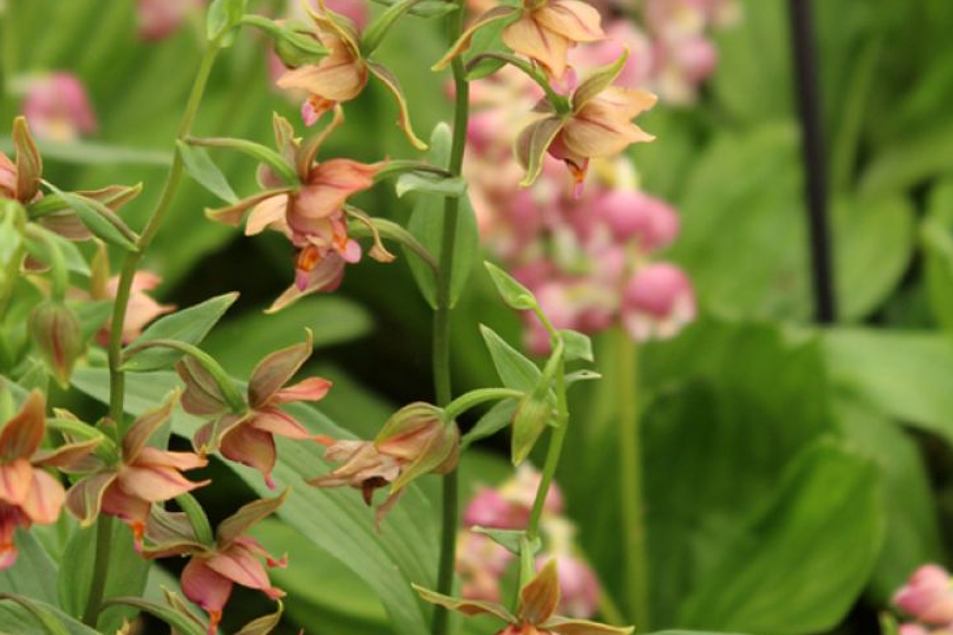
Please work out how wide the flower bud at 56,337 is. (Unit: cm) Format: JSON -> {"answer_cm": 0.9}
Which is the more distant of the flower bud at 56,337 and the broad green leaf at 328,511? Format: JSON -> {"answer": "broad green leaf"}
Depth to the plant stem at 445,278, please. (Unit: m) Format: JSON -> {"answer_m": 0.513}
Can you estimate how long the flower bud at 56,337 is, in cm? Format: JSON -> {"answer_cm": 1.5}
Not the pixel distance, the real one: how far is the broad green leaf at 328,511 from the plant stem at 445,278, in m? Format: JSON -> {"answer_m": 0.068}
